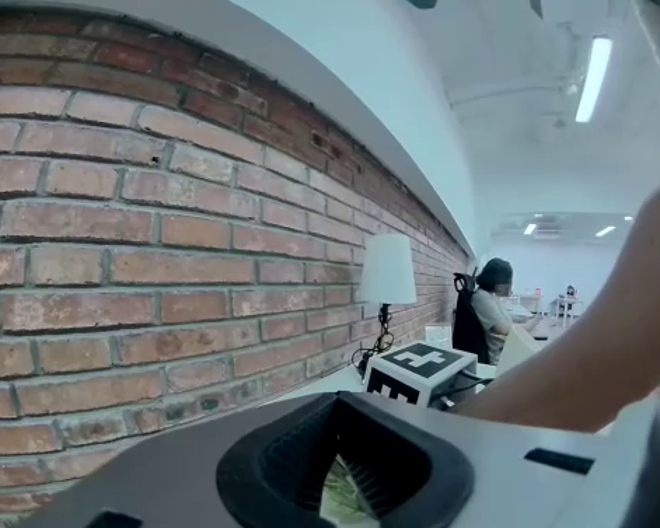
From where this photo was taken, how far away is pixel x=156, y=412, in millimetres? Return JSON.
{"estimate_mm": 223}
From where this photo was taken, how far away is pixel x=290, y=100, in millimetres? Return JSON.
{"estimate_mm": 450}
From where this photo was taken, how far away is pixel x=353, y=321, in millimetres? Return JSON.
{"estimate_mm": 609}
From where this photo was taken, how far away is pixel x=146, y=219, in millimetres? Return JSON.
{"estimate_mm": 250}
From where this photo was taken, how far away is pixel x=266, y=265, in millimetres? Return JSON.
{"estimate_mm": 402}
